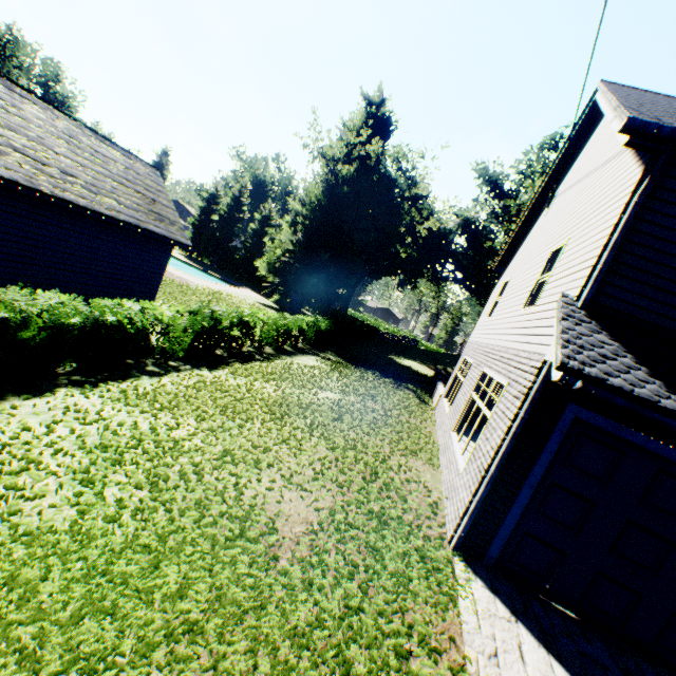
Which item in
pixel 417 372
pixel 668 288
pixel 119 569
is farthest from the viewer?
pixel 417 372

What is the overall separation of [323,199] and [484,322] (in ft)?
86.2

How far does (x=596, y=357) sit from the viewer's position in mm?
4312

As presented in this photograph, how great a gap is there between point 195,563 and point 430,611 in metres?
2.90

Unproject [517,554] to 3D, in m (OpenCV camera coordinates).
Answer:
(2.91, 3.51, 5.50)

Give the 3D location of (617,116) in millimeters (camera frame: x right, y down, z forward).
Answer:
(4646, -3680, 5621)

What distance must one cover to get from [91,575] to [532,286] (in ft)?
30.4

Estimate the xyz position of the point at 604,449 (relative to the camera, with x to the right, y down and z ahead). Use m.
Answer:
(4.07, 1.70, 5.16)

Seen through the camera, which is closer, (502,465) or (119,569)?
(119,569)

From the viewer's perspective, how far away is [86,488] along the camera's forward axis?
449cm

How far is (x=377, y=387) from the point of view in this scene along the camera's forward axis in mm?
15195

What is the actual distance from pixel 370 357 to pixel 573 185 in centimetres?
2122

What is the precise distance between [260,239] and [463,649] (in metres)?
51.0

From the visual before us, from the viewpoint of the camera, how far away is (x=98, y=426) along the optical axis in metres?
5.90

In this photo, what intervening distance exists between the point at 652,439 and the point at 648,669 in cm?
324

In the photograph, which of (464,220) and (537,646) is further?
(464,220)

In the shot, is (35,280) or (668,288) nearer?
(668,288)

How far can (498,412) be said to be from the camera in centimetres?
628

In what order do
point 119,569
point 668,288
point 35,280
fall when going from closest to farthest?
point 119,569
point 668,288
point 35,280

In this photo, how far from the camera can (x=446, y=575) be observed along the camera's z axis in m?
4.93

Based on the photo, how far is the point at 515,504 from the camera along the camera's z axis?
17.9 feet

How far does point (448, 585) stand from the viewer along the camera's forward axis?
15.5 ft

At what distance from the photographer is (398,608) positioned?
13.3 ft
